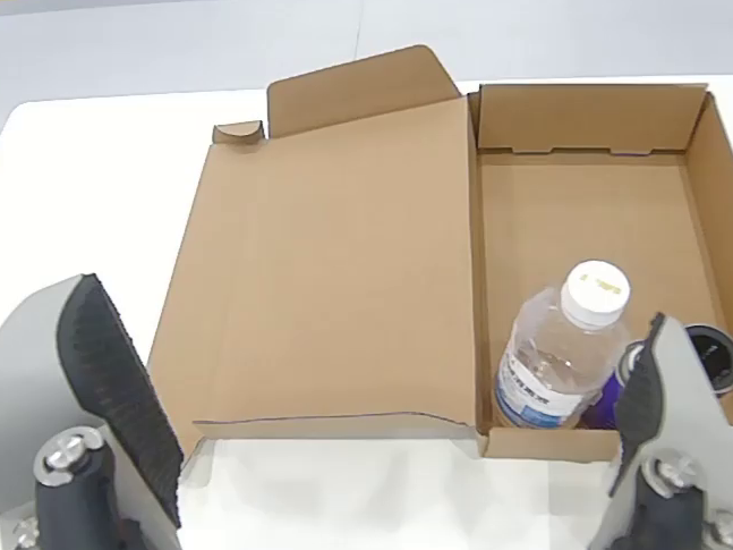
Claim one says the bottle seen at (x=567, y=341) is the smaller object; claim two says the white cap seen at (x=597, y=292) is the smaller object. Which is wrong, claim one or claim two?
Answer:
claim one
If someone subtracted the length of the white cap seen at (x=597, y=292) from the length of the bottle seen at (x=567, y=341) and got a positive number, did they make an error?
Answer:
no
